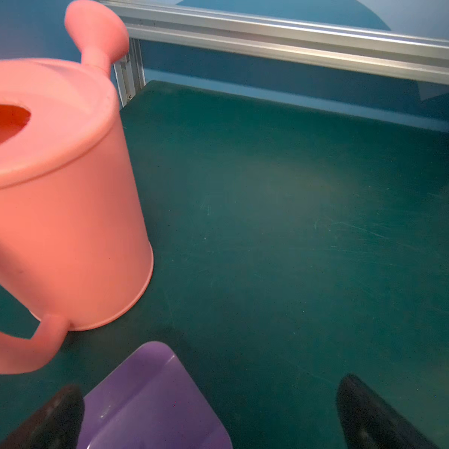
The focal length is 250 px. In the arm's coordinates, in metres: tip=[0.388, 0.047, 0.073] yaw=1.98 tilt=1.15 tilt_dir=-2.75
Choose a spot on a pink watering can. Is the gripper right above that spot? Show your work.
Pink watering can: pixel (57, 212)
Going straight down, the gripper lands at: (200, 410)
Gap right in the picture ≈ -0.058 m
Gap up in the picture ≈ 0.051 m
Picture right, in the arm's axes = (cos(yaw), sin(yaw)) = (cos(1.98), sin(1.98)) = (-0.398, 0.917)
Picture up, in the arm's axes = (-sin(yaw), cos(yaw)) = (-0.917, -0.398)
Move = gap right · picture right + gap up · picture up = -0.058 · (-0.398, 0.917) + 0.051 · (-0.917, -0.398) = (-0.024, -0.073) m
Target = tip + move = (0.388, 0.047) + (-0.024, -0.073) = (0.364, -0.026) m
Distance to move = √((-0.024)² + (-0.073)²) = 0.077 m
Lined up (within 0.02 m)? 0.077 ≥ 0.02, so no
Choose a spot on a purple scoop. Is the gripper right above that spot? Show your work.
Purple scoop: pixel (147, 409)
Going straight down, the gripper lands at: (200, 410)
Gap right in the picture ≈ -0.027 m
Gap up in the picture ≈ 0.001 m
Picture right, in the arm's axes = (cos(yaw), sin(yaw)) = (cos(1.98), sin(1.98)) = (-0.398, 0.917)
Picture up, in the arm's axes = (-sin(yaw), cos(yaw)) = (-0.917, -0.398)
Move = gap right · picture right + gap up · picture up = -0.027 · (-0.398, 0.917) + 0.001 · (-0.917, -0.398) = (0.010, -0.025) m
Target = tip + move = (0.388, 0.047) + (0.010, -0.025) = (0.398, 0.022) m
Distance to move = √(0.010² + (-0.025)²) = 0.027 m
Lined up (within 0.02 m)? 0.027 ≥ 0.02, so no
